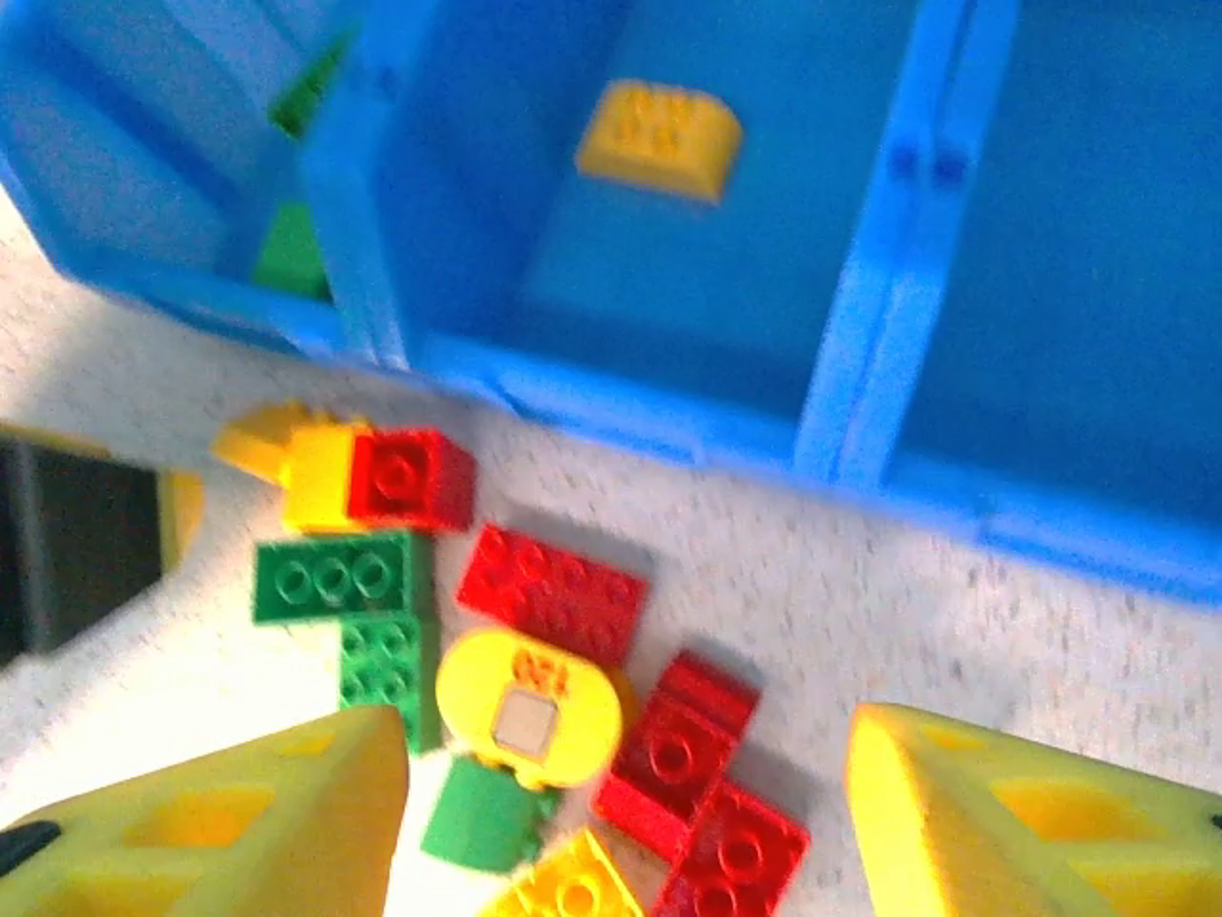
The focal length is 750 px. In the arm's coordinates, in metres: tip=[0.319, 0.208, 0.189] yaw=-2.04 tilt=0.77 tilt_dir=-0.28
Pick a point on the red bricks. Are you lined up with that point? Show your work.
Red bricks: at (669, 734)
Where the gripper would land if it went straight down: (712, 711)
Gap right in the picture ≈ -0.014 m
Gap up in the picture ≈ -0.007 m
Picture right, in the arm's axes = (cos(yaw), sin(yaw)) = (cos(-2.04), sin(-2.04)) = (-0.452, -0.892)
Picture up, in the arm's axes = (-sin(yaw), cos(yaw)) = (0.892, -0.452)
Move = gap right × picture right + gap up × picture up = -0.014 × (-0.452, -0.892) + (-0.007) × (0.892, -0.452) = (0.000, 0.016) m
Goal = tip + move = (0.319, 0.208) + (0.000, 0.016) = (0.319, 0.224) m
Distance to move = √(0.000² + 0.016²) = 0.016 m
Lined up (within 0.02 m)? 0.016 < 0.02, so yes
